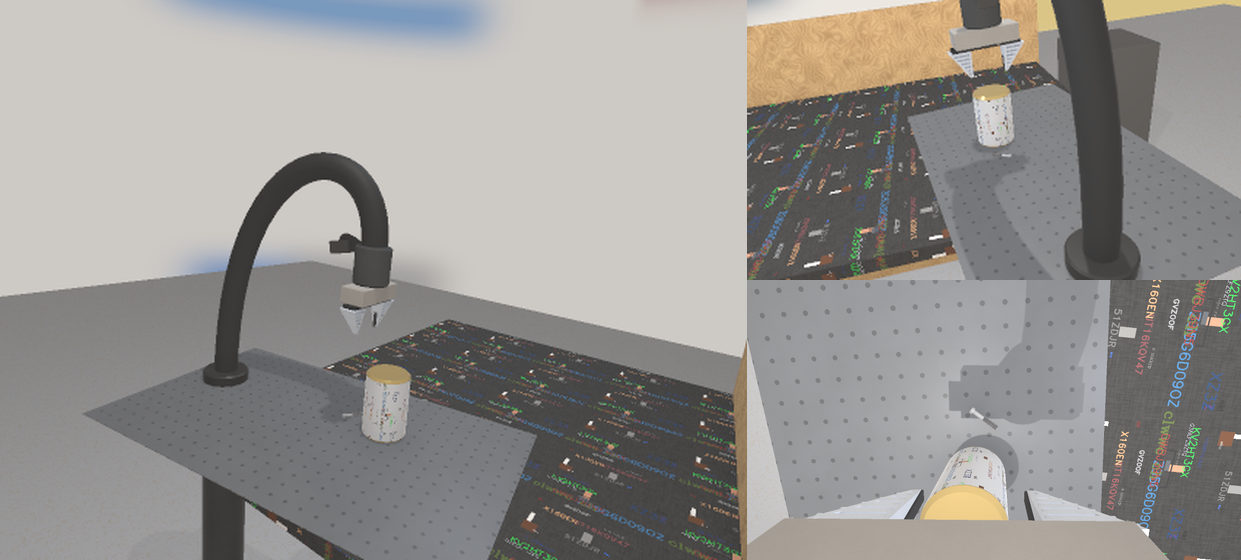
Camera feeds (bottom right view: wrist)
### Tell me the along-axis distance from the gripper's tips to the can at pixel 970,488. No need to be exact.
Something like 6 cm.

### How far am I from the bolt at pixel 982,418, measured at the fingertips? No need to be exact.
Estimated at 16 cm.

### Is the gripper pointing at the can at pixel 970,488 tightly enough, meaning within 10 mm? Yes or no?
No.

